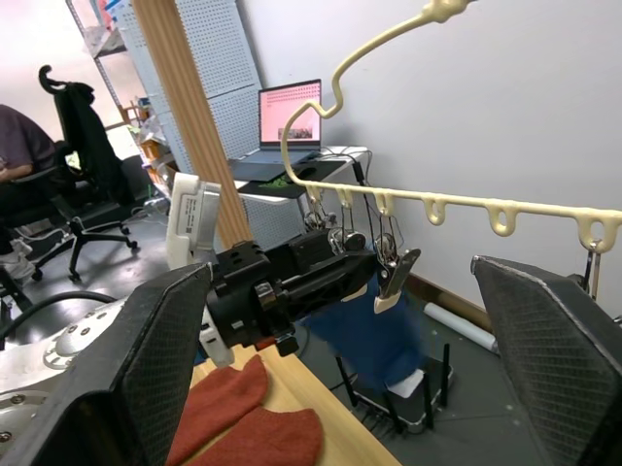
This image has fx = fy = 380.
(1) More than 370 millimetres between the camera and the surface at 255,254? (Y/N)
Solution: N.
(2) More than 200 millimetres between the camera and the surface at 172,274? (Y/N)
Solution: N.
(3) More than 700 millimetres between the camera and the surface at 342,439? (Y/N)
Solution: N.
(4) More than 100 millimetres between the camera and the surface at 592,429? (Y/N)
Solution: N.
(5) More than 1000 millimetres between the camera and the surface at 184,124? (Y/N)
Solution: N.
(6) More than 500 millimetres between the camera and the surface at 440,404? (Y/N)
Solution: Y.
